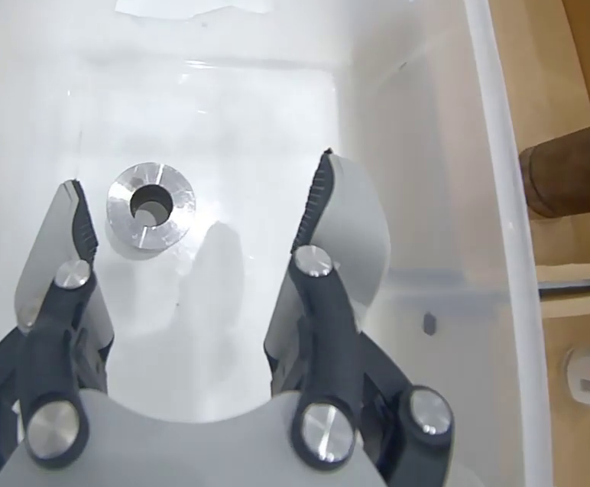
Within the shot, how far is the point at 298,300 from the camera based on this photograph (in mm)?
87

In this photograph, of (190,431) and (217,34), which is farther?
(217,34)

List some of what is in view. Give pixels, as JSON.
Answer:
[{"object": "silver metal ring", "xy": [152, 206]}, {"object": "clear plastic bin", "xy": [493, 95]}]

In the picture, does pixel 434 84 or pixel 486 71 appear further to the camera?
pixel 434 84

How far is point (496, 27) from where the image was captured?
11.30 inches

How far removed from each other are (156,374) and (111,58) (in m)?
0.182

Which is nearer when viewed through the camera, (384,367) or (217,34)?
(384,367)

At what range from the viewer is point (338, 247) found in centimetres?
10.2

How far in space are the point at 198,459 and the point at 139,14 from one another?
0.190 m

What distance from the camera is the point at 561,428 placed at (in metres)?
0.280

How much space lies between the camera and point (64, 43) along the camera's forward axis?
170mm

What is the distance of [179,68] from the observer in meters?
0.200

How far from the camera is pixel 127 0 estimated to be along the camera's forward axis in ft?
0.481

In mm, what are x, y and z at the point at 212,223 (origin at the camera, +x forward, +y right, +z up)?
(206, -49, 10)

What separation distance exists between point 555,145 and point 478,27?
0.468 feet

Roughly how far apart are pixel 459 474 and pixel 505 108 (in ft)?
0.481

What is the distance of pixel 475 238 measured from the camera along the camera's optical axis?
160mm

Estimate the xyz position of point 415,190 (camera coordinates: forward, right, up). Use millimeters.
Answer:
(190, 56, 26)
